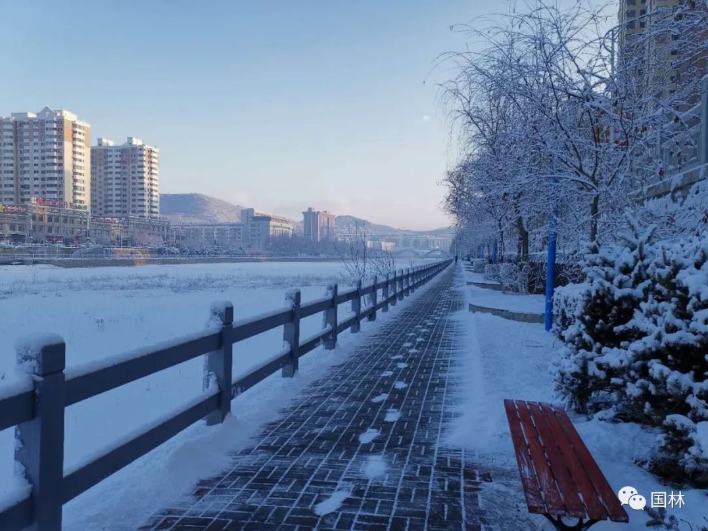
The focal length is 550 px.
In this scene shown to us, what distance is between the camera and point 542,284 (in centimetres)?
1910

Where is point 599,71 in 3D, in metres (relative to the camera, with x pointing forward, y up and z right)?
(8.03, 2.86, 3.62)

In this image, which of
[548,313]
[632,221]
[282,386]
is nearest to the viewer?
[632,221]

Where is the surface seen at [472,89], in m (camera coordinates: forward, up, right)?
(10.76, 3.48, 2.33)

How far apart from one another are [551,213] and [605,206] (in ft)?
3.84

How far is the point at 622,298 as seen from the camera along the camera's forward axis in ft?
16.4

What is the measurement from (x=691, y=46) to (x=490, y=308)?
8157mm

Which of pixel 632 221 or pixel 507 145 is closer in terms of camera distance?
pixel 632 221

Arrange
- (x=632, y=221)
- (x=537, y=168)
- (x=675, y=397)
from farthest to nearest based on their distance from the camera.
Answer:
(x=537, y=168) → (x=632, y=221) → (x=675, y=397)

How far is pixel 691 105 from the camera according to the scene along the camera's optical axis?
11543mm

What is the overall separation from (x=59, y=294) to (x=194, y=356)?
29.0 meters

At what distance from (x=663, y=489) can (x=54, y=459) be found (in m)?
4.10

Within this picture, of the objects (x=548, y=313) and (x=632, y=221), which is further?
(x=548, y=313)

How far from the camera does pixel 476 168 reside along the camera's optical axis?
46.0ft

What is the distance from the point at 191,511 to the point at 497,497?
7.38 ft

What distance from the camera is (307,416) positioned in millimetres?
6277

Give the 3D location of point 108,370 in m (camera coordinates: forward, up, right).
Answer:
(3.66, -0.71, -1.65)

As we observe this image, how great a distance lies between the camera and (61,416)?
314cm

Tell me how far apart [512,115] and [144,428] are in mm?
9553

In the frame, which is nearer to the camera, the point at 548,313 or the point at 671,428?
the point at 671,428

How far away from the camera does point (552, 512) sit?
2.95 m

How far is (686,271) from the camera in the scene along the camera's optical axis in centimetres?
392

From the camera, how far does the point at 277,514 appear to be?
381cm
